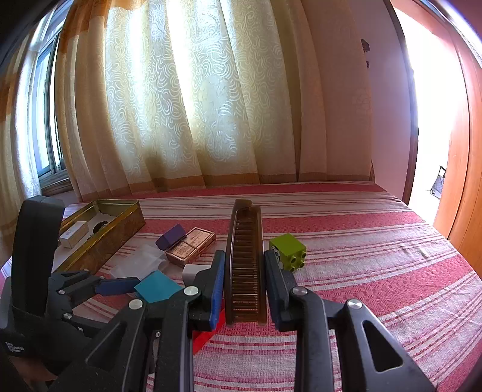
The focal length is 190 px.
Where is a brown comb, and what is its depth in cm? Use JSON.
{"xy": [245, 290], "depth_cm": 10.0}
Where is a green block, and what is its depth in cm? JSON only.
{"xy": [290, 252], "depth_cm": 20.4}
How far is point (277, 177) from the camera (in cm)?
49.5
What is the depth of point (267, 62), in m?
0.342
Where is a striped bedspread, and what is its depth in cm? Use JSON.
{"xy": [370, 249], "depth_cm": 22.6}
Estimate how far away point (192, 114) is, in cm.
42.4
